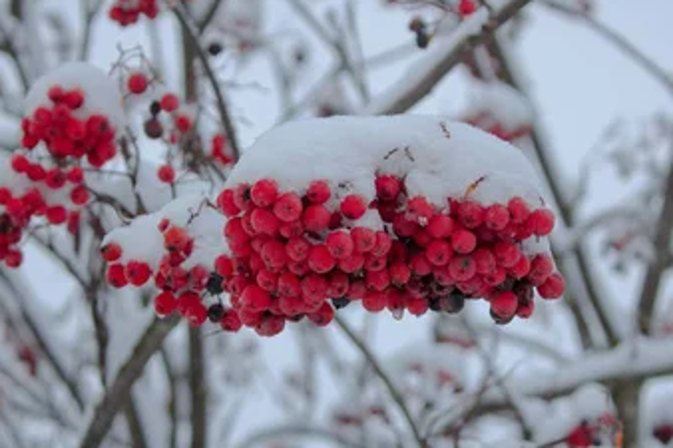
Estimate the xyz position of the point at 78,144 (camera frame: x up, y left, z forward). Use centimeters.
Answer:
(24, 78, 245)

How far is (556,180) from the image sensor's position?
18.4 feet

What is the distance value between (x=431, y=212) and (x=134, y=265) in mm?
825

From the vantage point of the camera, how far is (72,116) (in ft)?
7.94

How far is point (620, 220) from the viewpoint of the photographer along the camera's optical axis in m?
6.13

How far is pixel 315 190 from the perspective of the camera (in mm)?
1492

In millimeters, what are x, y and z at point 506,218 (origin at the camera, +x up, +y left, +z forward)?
(12, -325, 1519)

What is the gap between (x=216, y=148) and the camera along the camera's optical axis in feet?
9.13

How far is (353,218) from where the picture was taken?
1497 mm

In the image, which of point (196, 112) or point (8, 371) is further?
point (8, 371)

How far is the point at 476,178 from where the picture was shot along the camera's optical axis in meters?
1.57

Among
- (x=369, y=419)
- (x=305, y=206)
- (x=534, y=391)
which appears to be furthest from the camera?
(x=369, y=419)

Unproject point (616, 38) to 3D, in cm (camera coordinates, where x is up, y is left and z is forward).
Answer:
(120, -181, 512)

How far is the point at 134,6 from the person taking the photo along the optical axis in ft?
10.2

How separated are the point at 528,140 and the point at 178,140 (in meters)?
3.50

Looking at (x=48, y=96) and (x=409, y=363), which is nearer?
(x=48, y=96)

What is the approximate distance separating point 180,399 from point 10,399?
51.6 inches

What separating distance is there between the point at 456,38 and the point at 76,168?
4.17 ft

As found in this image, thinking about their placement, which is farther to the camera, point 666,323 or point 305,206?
point 666,323

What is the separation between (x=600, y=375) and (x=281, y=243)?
124 inches

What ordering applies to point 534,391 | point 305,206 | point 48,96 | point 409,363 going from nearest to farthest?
point 305,206 < point 48,96 < point 534,391 < point 409,363

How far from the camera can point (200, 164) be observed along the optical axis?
2.52m

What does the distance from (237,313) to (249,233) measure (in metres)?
0.24
